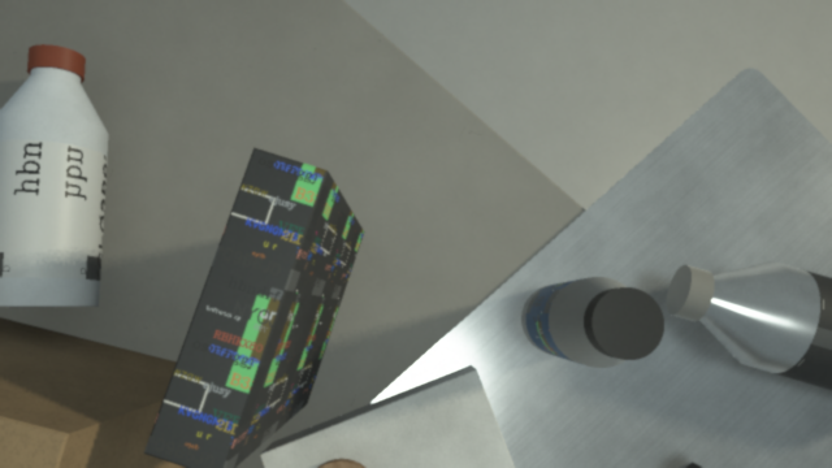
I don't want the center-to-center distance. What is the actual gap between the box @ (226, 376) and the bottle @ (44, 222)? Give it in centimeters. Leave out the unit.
10
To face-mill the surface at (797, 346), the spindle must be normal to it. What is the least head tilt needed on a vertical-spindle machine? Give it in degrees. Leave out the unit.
30
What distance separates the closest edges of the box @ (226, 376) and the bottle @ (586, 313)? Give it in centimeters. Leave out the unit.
11
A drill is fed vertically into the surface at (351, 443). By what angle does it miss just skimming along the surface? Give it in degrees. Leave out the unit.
90
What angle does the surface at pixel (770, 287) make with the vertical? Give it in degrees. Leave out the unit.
50
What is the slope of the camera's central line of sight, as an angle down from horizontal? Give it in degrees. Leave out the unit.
83
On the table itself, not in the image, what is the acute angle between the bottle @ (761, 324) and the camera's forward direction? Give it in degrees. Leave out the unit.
76
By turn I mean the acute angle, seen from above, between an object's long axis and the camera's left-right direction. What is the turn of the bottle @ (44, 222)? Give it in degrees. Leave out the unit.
90
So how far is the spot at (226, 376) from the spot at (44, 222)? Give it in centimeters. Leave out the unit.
19
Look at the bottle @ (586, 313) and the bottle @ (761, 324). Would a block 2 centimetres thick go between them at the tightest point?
Yes
